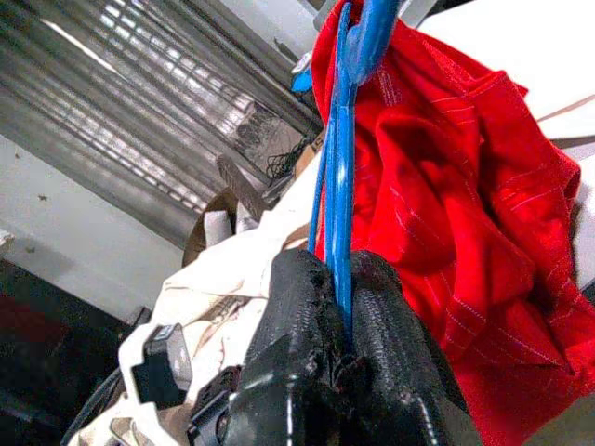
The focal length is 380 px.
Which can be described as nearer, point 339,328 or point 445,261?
point 339,328

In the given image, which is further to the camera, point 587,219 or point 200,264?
point 200,264

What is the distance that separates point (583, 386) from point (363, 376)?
19.4 cm

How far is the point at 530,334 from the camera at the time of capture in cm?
18.0

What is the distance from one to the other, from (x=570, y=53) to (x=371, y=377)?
1.330ft

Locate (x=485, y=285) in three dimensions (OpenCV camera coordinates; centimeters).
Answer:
(8.6, 3.0, 17.1)

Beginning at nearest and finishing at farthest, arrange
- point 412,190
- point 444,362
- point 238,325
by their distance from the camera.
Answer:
point 444,362 → point 412,190 → point 238,325

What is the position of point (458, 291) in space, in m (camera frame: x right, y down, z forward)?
(0.073, 0.032, 0.169)

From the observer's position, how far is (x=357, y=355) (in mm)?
64

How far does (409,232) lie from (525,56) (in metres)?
0.346

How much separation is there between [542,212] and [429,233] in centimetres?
7.3

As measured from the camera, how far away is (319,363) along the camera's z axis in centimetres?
5.7

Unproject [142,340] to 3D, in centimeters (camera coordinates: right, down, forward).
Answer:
(-9.7, 7.5, 23.1)

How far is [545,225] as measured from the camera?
198 mm

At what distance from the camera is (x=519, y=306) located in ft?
0.605

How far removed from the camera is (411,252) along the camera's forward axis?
0.175m

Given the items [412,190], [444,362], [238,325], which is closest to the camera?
[444,362]

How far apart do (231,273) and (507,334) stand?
38.8cm

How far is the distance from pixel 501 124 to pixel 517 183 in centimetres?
3.3

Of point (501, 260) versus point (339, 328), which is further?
point (501, 260)

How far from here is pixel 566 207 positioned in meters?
0.200

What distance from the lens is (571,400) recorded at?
191 millimetres

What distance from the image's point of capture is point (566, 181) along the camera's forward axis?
0.199m
